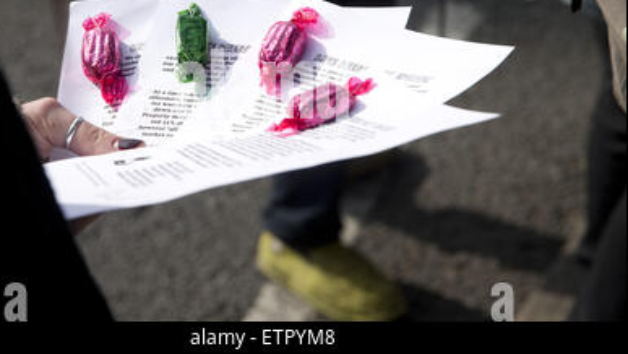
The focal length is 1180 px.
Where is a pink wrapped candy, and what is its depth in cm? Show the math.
Pixel: (322, 104)
Edges: (270, 130), (374, 82)
Apparent size = √((374 − 270)² + (130 − 82)²) = 115 px
Actual size ≈ 5.7 cm
Distance from the camera = focal length × actual size ÷ apparent size = 1180 × 5.7 ÷ 115 = 58.5 cm
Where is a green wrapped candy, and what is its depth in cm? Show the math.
Pixel: (190, 41)
Edges: (187, 82), (193, 4)
Apparent size = √((193 − 187)² + (82 − 4)²) = 78 px
Actual size ≈ 4.0 cm
Distance from the camera = focal length × actual size ÷ apparent size = 1180 × 4.0 ÷ 78 = 60.5 cm
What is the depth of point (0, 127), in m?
0.469
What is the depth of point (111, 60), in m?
0.604
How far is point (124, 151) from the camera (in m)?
0.587
